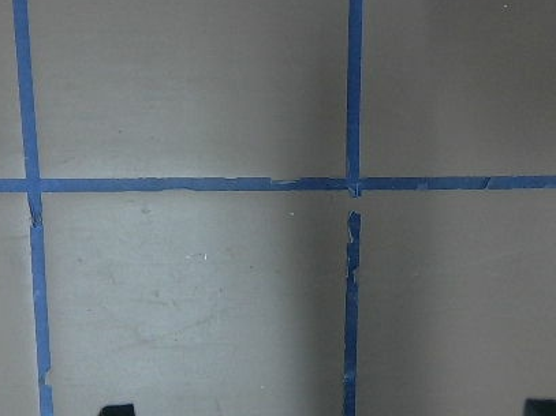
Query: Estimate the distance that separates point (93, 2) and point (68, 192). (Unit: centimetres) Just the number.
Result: 13.9
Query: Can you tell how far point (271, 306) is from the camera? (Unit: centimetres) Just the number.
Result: 49.5
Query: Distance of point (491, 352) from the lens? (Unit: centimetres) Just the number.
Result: 51.2
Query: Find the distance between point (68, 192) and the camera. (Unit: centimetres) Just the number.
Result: 47.0
